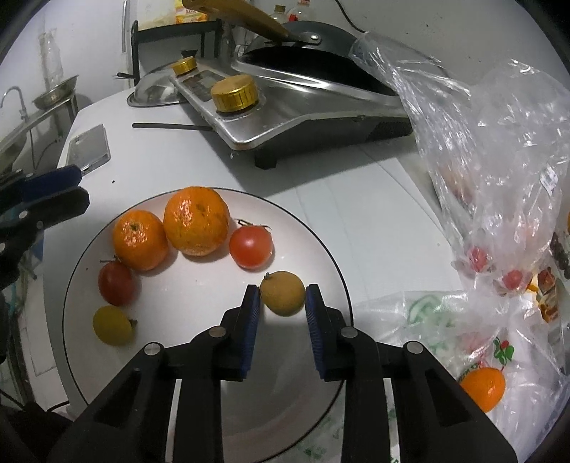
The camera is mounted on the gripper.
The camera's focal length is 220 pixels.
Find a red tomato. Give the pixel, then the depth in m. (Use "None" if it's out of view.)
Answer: x=251, y=246, 0.134 metres
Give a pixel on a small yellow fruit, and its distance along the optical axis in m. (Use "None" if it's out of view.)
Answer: x=113, y=324, 0.089 metres
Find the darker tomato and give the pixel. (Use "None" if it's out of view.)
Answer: x=116, y=283
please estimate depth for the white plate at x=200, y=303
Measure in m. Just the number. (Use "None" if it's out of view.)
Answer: 0.127
